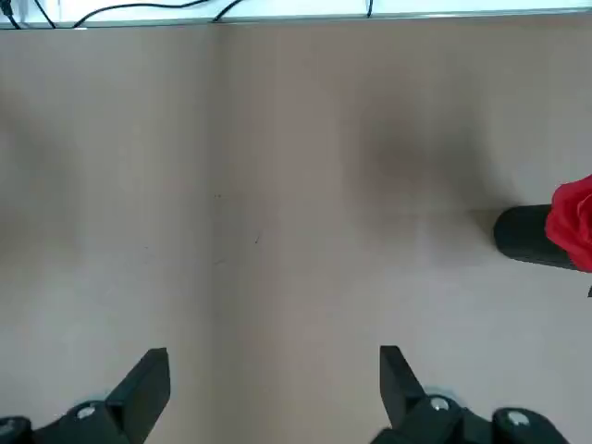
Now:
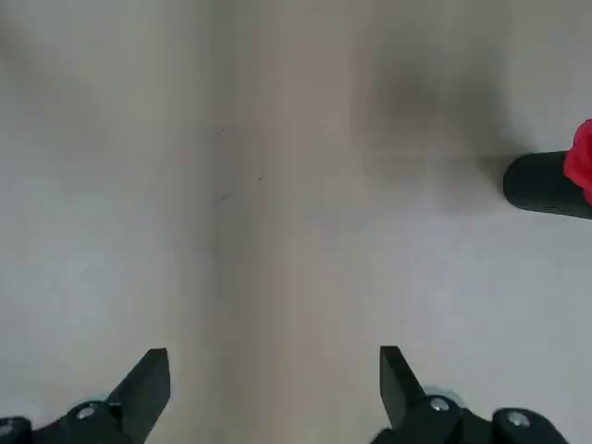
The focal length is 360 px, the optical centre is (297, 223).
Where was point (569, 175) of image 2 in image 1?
[550, 237]
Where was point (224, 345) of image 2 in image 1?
[224, 414]
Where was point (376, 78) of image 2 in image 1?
[363, 141]
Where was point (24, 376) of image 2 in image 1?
out of view
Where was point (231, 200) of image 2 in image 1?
[228, 263]
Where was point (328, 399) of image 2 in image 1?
out of view
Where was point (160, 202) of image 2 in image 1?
[158, 268]
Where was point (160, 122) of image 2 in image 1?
[158, 191]
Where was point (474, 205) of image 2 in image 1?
[468, 258]
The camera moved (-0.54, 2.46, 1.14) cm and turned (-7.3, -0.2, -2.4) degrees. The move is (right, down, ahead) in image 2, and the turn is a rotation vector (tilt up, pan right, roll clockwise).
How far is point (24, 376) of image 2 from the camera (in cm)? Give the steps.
Match in image 1: out of view, so can't triangulate
Depth by eye ≈ 65.2 cm
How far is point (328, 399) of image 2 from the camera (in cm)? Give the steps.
Match in image 1: out of view, so can't triangulate
Depth by eye ≈ 65.8 cm
